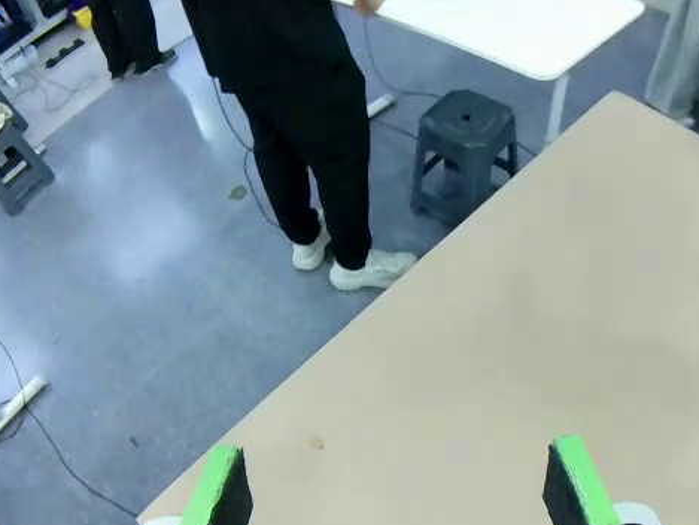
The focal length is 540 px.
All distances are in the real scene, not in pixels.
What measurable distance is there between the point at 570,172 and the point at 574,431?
48.3 cm

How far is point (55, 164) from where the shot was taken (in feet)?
9.06

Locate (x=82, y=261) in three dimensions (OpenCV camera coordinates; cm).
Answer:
(-120.1, -2.1, 223.7)

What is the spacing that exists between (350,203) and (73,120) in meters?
2.39

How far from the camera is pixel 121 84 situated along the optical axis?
3.13 m

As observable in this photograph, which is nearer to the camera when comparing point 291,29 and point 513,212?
point 513,212

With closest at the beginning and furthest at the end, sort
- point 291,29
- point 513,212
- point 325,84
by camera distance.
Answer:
point 513,212
point 291,29
point 325,84

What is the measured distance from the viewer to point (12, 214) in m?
2.57

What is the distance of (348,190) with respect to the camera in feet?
4.88

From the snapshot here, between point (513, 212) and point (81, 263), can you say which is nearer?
point (513, 212)

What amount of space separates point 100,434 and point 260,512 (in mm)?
1360

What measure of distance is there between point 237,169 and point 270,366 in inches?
39.97

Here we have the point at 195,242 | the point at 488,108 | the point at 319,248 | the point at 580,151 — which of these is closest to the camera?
the point at 580,151

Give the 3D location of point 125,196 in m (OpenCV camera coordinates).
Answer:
(-1.073, -0.329, 2.440)

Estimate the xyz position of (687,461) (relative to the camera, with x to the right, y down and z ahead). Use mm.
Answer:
(443, 257, 578)

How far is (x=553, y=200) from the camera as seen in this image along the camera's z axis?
2.865ft

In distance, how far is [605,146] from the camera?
0.94 m

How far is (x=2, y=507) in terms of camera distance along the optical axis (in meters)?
1.59

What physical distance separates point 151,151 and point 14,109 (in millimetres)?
1526

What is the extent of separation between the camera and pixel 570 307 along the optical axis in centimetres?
74.7

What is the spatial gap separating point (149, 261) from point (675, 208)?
1.93 m

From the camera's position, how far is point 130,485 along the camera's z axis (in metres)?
1.59

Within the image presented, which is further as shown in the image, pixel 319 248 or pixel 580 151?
pixel 319 248
